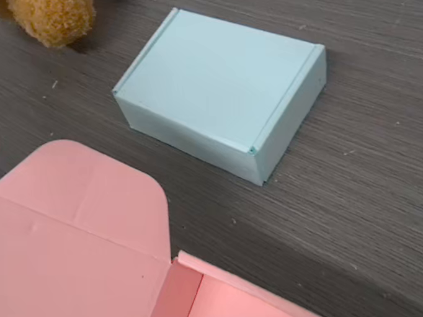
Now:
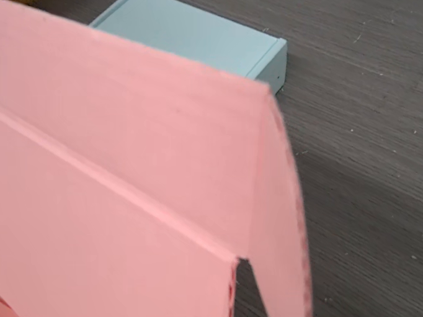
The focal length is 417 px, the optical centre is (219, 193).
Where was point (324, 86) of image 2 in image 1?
[366, 80]
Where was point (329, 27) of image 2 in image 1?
[366, 15]
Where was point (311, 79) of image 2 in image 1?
[352, 75]
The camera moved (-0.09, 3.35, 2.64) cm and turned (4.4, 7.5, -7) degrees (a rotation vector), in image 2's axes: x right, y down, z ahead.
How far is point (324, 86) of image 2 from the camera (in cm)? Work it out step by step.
Match in image 1: (366, 80)
Lens distortion: small, but non-square pixels can throw off triangulation
Depth ≈ 33.8 cm
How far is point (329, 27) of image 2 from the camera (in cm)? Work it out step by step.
Match in image 1: (366, 15)
Lens distortion: small, but non-square pixels can throw off triangulation
Depth ≈ 37.8 cm
